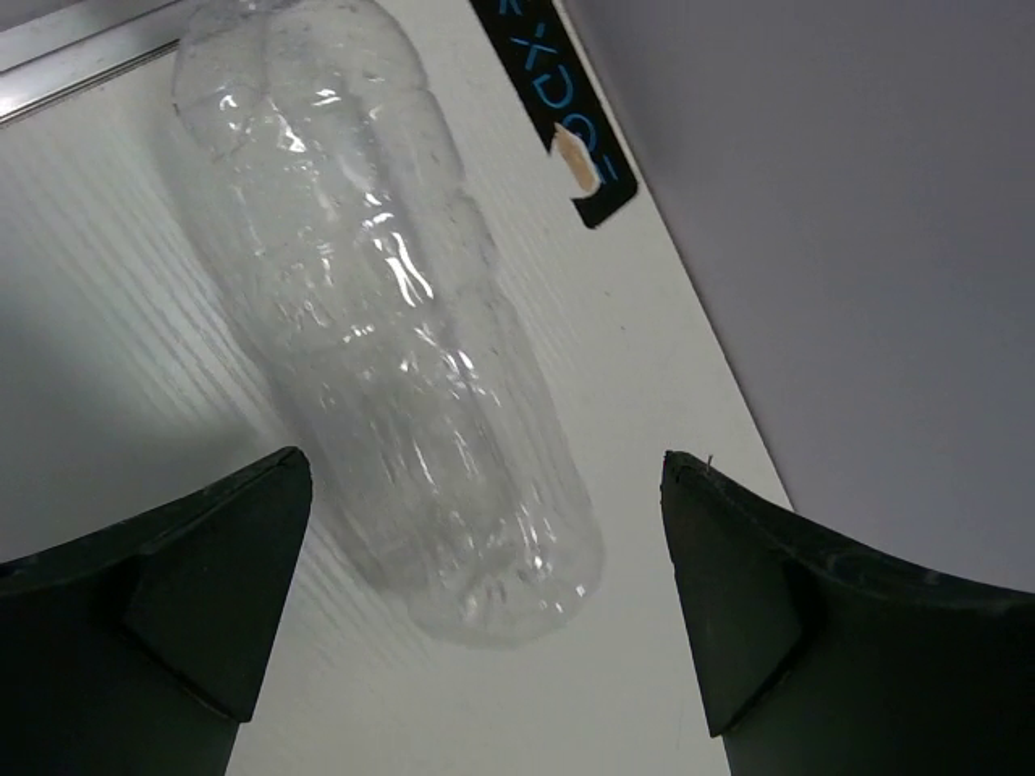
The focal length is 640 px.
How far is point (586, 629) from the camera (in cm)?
26.5
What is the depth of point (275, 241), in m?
0.191
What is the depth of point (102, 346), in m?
0.169
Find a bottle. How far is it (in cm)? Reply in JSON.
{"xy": [358, 259], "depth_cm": 20.5}
